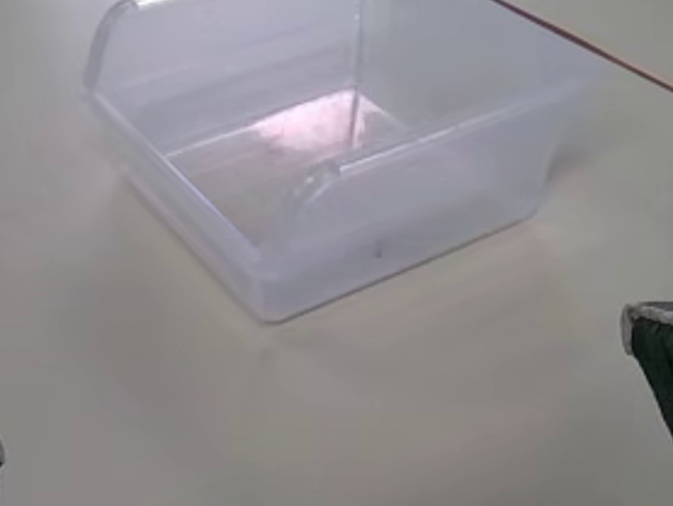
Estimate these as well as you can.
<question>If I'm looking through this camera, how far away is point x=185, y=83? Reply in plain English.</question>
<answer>0.258 m, roughly.</answer>
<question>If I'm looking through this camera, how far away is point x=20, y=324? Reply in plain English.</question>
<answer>0.196 m, roughly.</answer>
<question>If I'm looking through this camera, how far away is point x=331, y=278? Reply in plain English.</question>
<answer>0.206 m, roughly.</answer>
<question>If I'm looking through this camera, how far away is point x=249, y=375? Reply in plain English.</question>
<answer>0.190 m, roughly.</answer>
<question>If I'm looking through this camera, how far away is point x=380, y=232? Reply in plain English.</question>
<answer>0.209 m, roughly.</answer>
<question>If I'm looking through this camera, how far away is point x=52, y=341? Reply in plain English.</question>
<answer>0.193 m, roughly.</answer>
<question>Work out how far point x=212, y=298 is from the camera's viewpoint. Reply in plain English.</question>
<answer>Roughly 0.208 m from the viewpoint.</answer>
